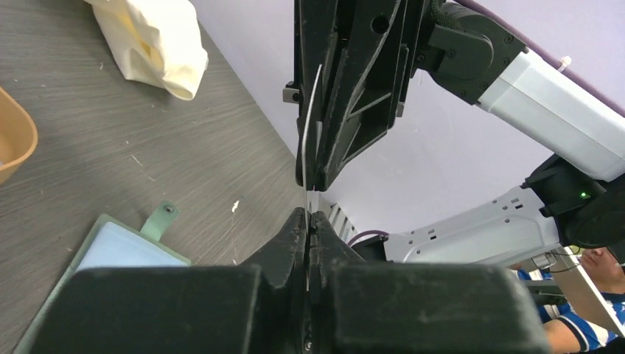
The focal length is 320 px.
> Please compute the straight-line distance between pixel (328, 257) and pixel (315, 127). (in millimetres) Return JSON.
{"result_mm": 70}
> Which is farther from the spot the photo was taken from, pixel (315, 127) or pixel (195, 141)? Return JSON.
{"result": "pixel (195, 141)"}
> What depth does the camera see pixel (305, 146) at? (in millimetres) Return JSON.
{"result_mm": 138}
